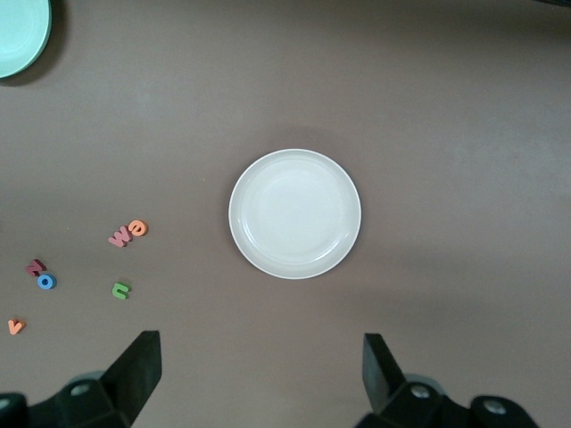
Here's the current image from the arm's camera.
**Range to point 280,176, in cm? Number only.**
53.0

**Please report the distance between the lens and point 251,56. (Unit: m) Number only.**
0.511

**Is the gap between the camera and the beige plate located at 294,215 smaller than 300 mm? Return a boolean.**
false

